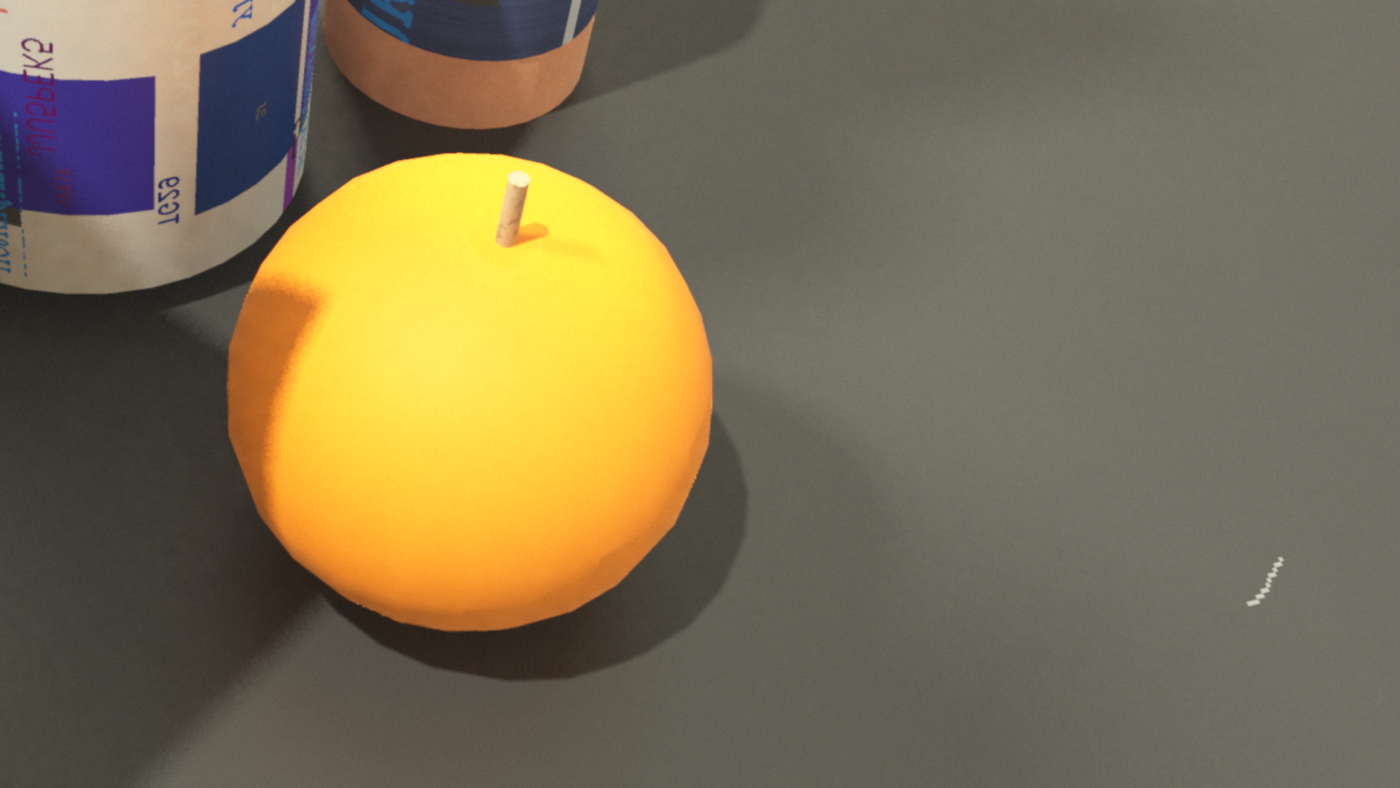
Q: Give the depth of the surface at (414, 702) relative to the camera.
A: 244 mm
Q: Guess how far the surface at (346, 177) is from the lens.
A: 300 mm
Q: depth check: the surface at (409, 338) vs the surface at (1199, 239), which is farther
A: the surface at (1199, 239)
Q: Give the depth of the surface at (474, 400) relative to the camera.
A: 212 mm
